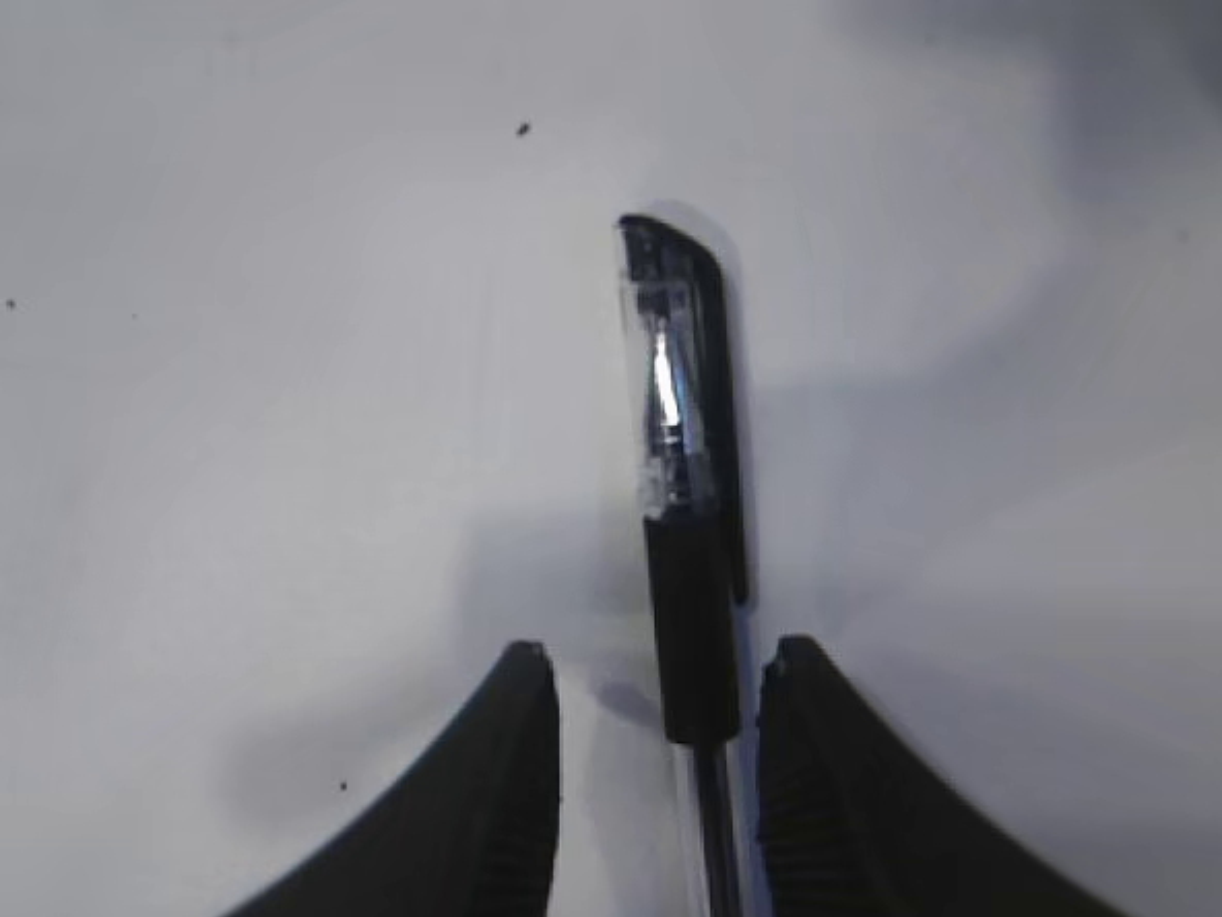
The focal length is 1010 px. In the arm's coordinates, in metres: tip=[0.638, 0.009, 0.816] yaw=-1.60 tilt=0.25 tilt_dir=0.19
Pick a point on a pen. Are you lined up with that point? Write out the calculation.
Pen: pixel (690, 548)
Where the gripper would land: (658, 629)
Error right in the image ≈ 0.004 m
Error up in the image ≈ 0.011 m
Image right, in the arm's axes = (cos(yaw), sin(yaw)) = (cos(-1.60), sin(-1.60)) = (-0.029, -1.000)
Image up, in the arm's axes = (-sin(yaw), cos(yaw)) = (1.000, -0.029)
Move = error right × image right + error up × image up = 0.004 × (-0.029, -1.000) + 0.011 × (1.000, -0.029) = (0.011, -0.004) m
New position = tip + move = (0.638, 0.009) + (0.011, -0.004) = (0.649, 0.005) m
Length of the move = √(0.011² + (-0.004)²) = 0.012 m
Lined up (within 0.02 m)? 0.012 < 0.02, so yes
